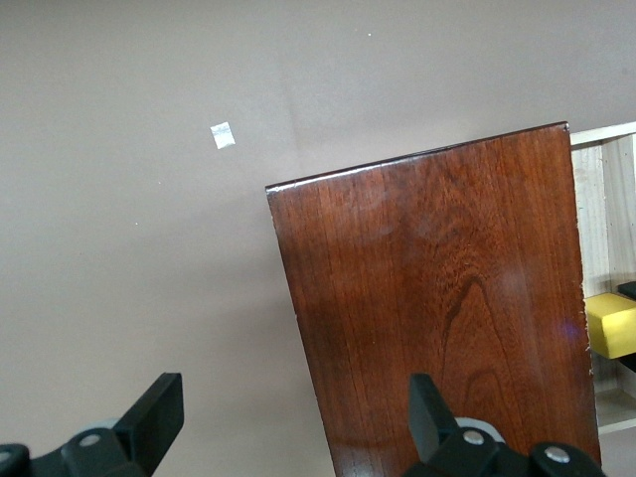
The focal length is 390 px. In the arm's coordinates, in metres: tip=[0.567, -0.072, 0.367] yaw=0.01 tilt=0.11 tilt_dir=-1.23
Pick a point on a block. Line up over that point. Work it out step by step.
Block: pixel (612, 326)
Where the gripper would land: (301, 278)
Gap right in the image ≈ 0.318 m
Gap up in the image ≈ -0.073 m
Image right, in the arm's axes = (cos(yaw), sin(yaw)) = (cos(0.01), sin(0.01)) = (1.000, 0.010)
Image up, in the arm's axes = (-sin(yaw), cos(yaw)) = (-0.010, 1.000)
Move = gap right × image right + gap up × image up = 0.318 × (1.000, 0.010) + (-0.073) × (-0.010, 1.000) = (0.319, -0.070) m
New position = tip + move = (0.567, -0.072) + (0.319, -0.070) = (0.886, -0.142) m
Length of the move = √(0.319² + (-0.070)²) = 0.327 m
Lined up to begin with (within 0.02 m)? 0.327 ≥ 0.02, so no
